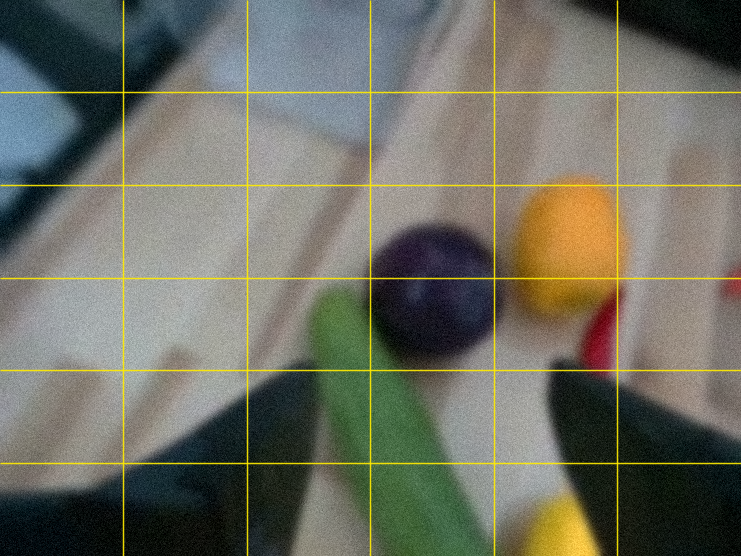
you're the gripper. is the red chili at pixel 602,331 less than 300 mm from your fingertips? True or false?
true
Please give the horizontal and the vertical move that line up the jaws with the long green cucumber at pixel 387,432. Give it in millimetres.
left by 11 mm, then down by 75 mm
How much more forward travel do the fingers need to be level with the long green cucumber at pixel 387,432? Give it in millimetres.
~91 mm
